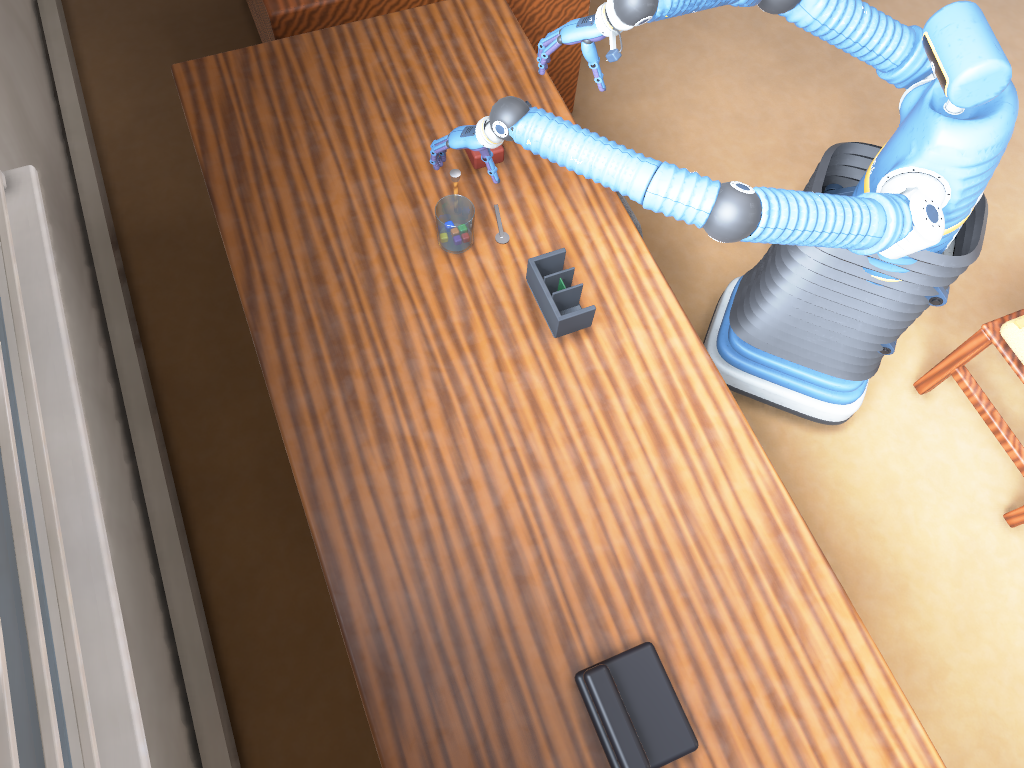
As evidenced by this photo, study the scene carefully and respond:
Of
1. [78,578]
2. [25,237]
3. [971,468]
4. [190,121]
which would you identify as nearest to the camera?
[78,578]

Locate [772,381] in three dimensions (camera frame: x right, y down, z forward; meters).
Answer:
(0.872, -0.008, 2.551)

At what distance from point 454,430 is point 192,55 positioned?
2.465 meters

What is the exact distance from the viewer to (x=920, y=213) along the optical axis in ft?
5.391

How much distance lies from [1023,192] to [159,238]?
3.473m

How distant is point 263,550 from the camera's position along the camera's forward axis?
2386 millimetres

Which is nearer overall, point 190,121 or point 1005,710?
point 190,121

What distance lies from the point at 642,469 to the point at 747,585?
335mm

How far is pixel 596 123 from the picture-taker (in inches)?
126.62

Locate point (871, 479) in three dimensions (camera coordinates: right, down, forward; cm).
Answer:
(122.1, 32.4, 258.7)

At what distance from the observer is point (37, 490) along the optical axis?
146.5 centimetres

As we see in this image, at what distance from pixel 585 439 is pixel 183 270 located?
5.933 ft

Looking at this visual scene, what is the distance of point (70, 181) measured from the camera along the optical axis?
2847 mm

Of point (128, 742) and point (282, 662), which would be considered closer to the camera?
point (128, 742)

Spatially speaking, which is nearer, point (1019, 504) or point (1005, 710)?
point (1005, 710)

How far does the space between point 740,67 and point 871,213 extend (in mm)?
2122

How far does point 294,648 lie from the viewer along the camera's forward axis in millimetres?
2267

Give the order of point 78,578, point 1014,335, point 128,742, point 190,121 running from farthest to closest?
1. point 1014,335
2. point 190,121
3. point 78,578
4. point 128,742

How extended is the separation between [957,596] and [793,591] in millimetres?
1146

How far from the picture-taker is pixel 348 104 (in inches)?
86.18

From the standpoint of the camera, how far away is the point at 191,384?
2615mm

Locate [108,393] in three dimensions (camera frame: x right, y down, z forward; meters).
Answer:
(-1.281, 0.030, 2.420)

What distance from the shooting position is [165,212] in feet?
9.566
